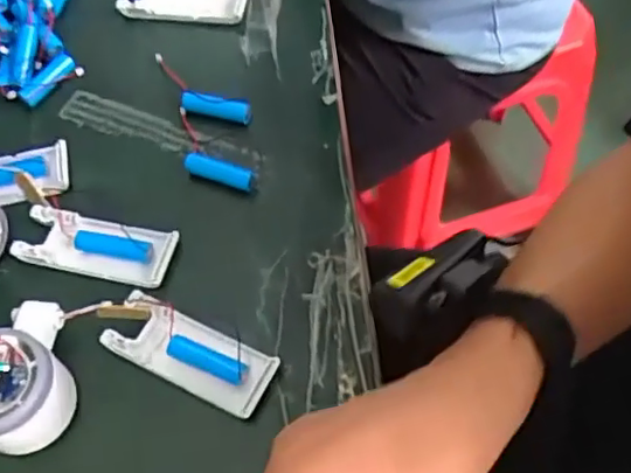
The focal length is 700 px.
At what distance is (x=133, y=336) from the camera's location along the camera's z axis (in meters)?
0.423

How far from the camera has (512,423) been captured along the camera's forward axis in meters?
0.299

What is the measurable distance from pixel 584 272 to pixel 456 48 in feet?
1.530

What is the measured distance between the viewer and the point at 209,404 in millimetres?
404

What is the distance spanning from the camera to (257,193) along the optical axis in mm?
482

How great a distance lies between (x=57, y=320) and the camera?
0.413 m

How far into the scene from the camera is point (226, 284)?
0.443 metres

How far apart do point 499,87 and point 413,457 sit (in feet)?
2.041

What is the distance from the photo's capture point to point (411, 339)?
0.349 metres

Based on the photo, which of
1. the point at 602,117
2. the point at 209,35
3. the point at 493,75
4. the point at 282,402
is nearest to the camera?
the point at 282,402

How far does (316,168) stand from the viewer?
0.491 m

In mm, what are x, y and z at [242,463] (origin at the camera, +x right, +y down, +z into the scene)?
(-42, 130, 397)

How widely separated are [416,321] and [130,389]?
0.586ft

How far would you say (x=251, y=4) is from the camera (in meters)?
0.571

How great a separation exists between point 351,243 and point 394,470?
0.200 m

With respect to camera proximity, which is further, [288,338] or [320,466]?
[288,338]

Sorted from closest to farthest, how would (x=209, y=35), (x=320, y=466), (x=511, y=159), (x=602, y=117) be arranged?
(x=320, y=466) → (x=209, y=35) → (x=511, y=159) → (x=602, y=117)

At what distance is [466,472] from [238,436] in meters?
0.157

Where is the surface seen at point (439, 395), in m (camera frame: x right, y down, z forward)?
(0.052, 0.067, 0.294)

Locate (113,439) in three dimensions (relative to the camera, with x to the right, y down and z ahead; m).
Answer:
(-0.116, 0.117, 0.399)

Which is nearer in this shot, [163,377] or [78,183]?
[163,377]

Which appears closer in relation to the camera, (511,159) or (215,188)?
(215,188)

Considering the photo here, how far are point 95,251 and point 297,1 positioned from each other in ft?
0.865
